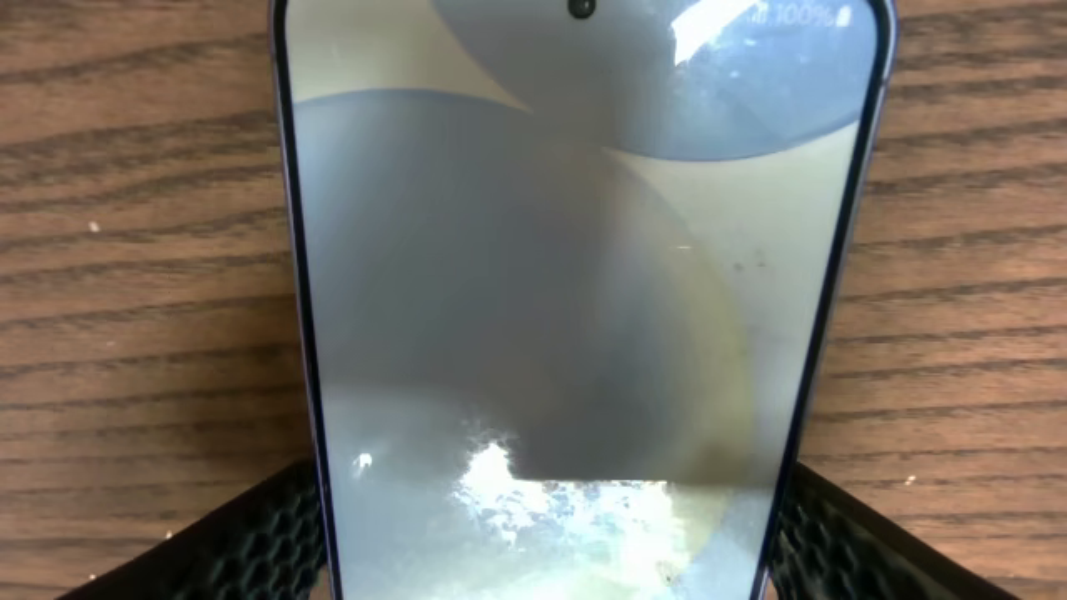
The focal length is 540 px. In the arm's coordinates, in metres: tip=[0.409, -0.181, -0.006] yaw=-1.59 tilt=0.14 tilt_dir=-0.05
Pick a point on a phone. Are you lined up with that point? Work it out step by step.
Phone: at (576, 164)
Where the gripper would land: (529, 492)
Offset right in the image: about 0.006 m
Offset up in the image: about 0.057 m
Image right, in the arm's axes = (cos(yaw), sin(yaw)) = (cos(-1.59), sin(-1.59)) = (-0.019, -1.000)
Image up, in the arm's axes = (-sin(yaw), cos(yaw)) = (1.000, -0.019)
Move = offset right * image right + offset up * image up = 0.006 * (-0.019, -1.000) + 0.057 * (1.000, -0.019) = (0.057, -0.007) m
Target = tip + move = (0.409, -0.181) + (0.057, -0.007) = (0.466, -0.188) m
Distance to move = sqrt(0.057^2 + (-0.007)^2) = 0.057 m
Lined up (within 0.02 m)? 0.057 >= 0.02, so no
